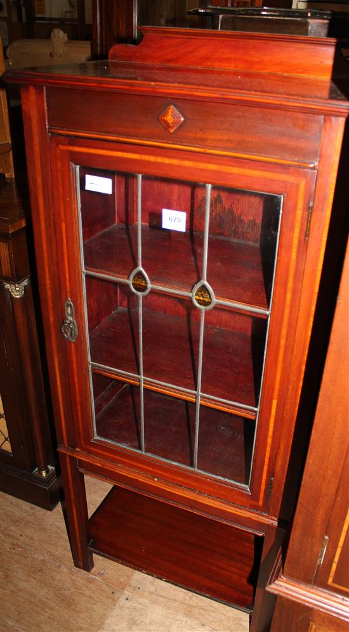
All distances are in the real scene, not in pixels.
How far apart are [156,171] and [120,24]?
0.65 meters

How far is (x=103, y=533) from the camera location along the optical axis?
1.44 meters

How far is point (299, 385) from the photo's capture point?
871 mm

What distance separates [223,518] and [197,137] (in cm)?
77

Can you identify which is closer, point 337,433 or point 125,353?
point 337,433

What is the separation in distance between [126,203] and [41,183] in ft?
0.52

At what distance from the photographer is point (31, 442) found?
1.55 metres

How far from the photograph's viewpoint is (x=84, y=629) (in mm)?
1295

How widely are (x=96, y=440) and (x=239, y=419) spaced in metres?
0.34

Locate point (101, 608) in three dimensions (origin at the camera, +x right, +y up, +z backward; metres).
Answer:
(-0.19, -0.78, -1.35)

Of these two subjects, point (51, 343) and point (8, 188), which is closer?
point (51, 343)

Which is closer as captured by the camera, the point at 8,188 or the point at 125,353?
the point at 125,353

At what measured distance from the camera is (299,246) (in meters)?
0.77

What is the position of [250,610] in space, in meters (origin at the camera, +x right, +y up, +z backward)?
(0.19, -0.73, -1.25)

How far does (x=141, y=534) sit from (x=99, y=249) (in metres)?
0.87

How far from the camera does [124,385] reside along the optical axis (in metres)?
1.27

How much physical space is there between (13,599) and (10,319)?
752mm

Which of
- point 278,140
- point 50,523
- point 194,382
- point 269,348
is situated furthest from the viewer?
point 50,523

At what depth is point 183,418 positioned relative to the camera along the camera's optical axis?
123 cm

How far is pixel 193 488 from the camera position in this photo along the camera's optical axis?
42.8 inches

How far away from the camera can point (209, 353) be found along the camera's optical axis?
106 centimetres

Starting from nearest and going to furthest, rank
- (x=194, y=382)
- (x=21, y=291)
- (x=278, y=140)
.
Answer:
(x=278, y=140) → (x=194, y=382) → (x=21, y=291)

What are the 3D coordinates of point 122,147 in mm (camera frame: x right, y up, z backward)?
(-86, 279, -840)
